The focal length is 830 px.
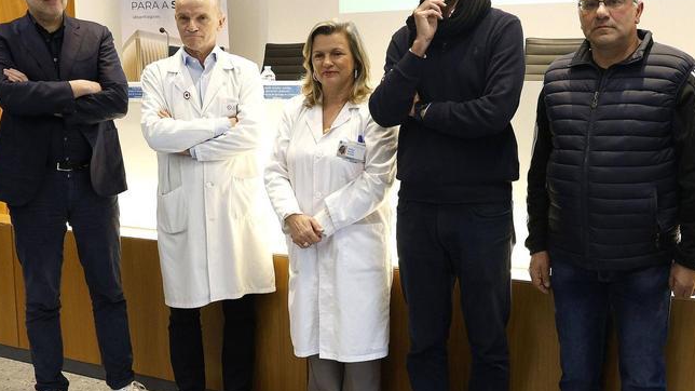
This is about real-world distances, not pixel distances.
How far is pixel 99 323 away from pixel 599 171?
203 cm

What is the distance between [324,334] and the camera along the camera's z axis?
271cm

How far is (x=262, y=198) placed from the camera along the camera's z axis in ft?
10.6

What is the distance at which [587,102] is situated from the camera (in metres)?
2.28

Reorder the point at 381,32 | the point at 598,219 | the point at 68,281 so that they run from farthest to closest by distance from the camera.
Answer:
the point at 381,32 > the point at 68,281 > the point at 598,219

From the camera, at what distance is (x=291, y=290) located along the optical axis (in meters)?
2.81

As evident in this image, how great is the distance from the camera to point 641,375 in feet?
7.60

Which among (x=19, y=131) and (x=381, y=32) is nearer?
(x=19, y=131)

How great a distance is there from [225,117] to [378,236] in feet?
2.38

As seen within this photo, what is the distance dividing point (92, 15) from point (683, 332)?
515 cm

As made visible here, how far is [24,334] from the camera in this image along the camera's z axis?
3986 millimetres

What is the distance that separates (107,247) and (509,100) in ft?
5.57

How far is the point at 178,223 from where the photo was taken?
3015 millimetres

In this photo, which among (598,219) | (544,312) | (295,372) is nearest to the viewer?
(598,219)

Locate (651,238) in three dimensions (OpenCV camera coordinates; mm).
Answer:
(819, 115, 2226)

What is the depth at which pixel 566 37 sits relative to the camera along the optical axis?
17.9 ft

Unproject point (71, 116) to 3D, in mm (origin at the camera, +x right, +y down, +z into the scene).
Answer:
(-997, -288, 3055)

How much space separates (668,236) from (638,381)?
427mm

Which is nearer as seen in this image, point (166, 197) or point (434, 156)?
point (434, 156)

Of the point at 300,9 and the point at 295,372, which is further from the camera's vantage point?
the point at 300,9

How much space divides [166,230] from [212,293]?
29 cm

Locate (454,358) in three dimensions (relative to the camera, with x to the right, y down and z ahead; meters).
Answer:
(0.37, 0.55, 2.83)

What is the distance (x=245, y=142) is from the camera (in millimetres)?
2973
